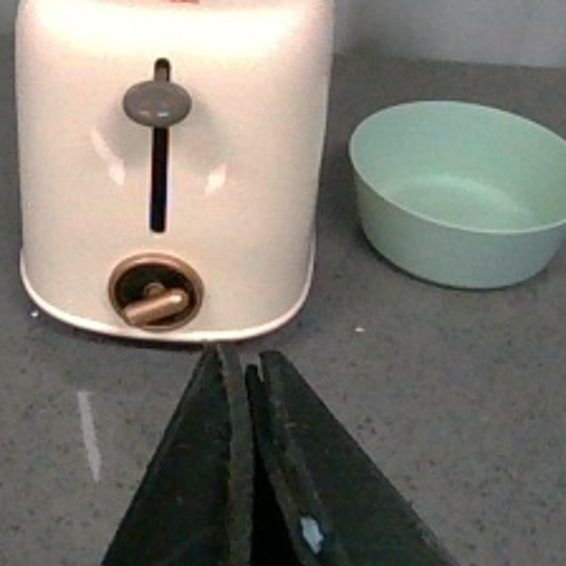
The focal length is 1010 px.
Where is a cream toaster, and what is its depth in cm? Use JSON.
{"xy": [173, 87], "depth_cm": 35.3}
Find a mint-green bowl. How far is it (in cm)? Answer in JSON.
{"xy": [476, 193], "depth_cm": 56.0}
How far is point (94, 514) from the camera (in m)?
0.374
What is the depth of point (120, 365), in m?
0.442
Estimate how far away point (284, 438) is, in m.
0.082
